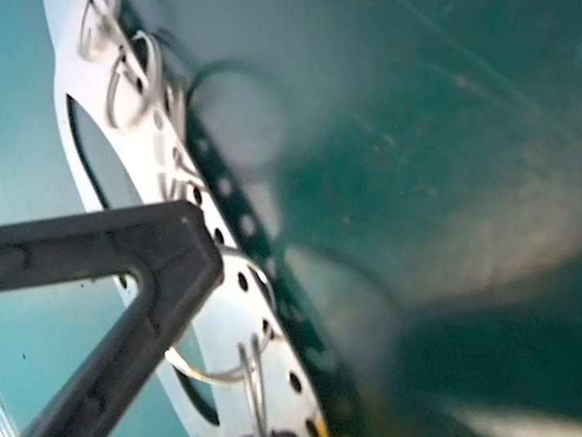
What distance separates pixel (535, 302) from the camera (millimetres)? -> I'd estimate 70 millimetres.
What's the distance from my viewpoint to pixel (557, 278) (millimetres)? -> That's 66 millimetres.
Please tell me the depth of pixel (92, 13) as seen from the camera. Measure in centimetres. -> Maybe 13.4 centimetres.
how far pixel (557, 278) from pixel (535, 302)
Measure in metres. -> Estimated: 0.005 metres.
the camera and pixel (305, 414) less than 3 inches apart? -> No
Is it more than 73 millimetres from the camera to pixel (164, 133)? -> Yes
